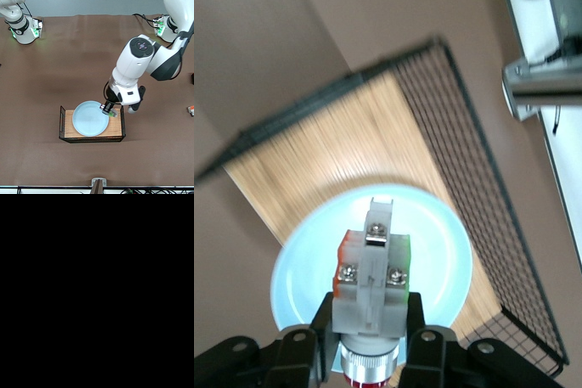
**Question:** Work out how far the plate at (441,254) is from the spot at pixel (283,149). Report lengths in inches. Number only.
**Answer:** 6.7

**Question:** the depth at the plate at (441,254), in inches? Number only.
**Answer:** 12.3

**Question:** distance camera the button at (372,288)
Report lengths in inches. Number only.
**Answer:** 5.0

